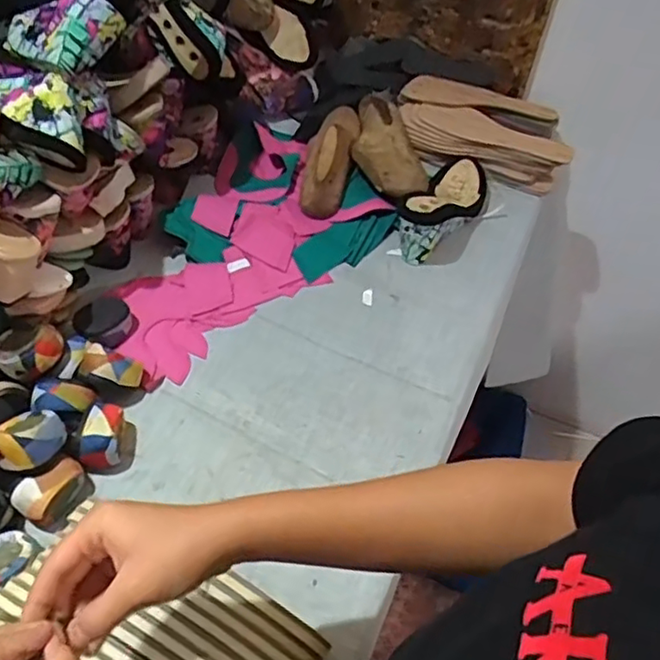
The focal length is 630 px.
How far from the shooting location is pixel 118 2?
650 millimetres

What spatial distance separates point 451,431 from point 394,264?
25.1cm

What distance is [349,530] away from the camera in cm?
37.6

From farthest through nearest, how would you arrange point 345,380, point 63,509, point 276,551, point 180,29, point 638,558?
1. point 180,29
2. point 345,380
3. point 63,509
4. point 276,551
5. point 638,558

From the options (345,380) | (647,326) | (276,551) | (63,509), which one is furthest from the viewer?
(647,326)

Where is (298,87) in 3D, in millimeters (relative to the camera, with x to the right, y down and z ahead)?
(-48, -370, 964)

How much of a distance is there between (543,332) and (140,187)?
2.733ft

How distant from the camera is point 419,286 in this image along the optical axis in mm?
787

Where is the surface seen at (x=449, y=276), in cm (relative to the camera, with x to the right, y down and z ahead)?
(15.0, -6.8, 79.4)

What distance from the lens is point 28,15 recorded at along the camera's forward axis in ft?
2.102

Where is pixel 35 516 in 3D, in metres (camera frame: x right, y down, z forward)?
(-0.265, 0.168, 0.570)

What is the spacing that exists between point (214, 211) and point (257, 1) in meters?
0.313

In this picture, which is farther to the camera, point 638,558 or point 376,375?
point 376,375

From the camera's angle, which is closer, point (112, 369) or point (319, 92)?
point (112, 369)

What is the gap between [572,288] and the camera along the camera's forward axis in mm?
1166

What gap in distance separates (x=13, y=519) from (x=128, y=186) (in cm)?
38.7

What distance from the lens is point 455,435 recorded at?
2.179ft

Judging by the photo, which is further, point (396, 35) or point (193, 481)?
point (396, 35)

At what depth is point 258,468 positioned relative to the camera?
631 millimetres

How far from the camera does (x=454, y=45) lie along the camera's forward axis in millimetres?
953

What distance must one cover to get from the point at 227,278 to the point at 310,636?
430 millimetres

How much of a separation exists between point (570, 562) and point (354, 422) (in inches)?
17.45

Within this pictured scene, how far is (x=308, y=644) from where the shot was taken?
48.6cm
